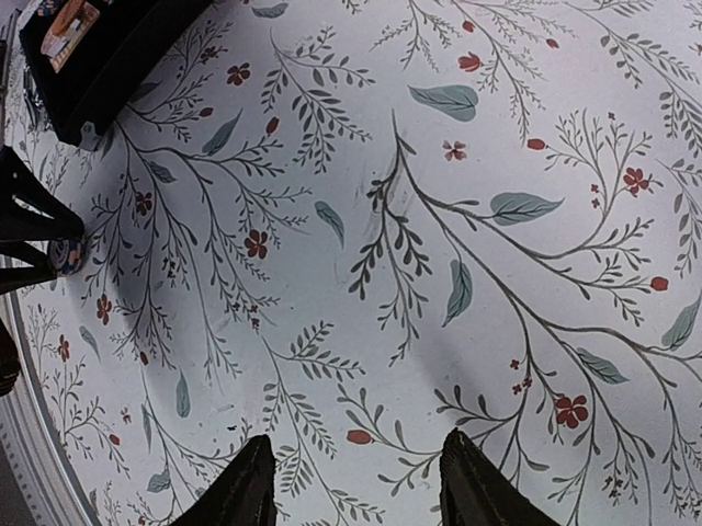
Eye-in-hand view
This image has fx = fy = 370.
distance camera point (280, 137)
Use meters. 0.181 m.
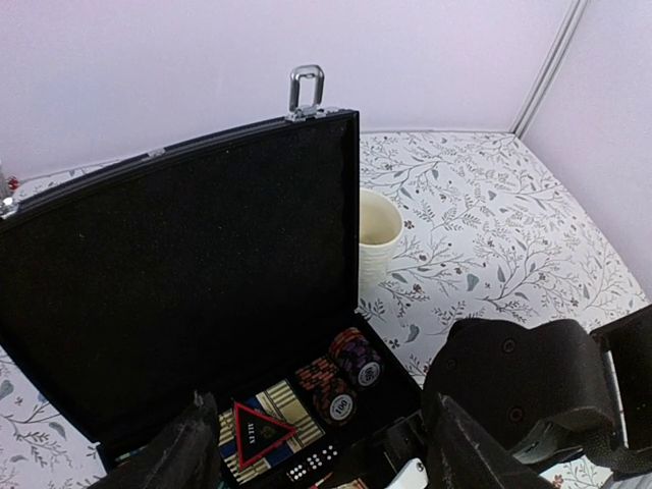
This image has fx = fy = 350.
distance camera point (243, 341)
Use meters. 0.295 m.
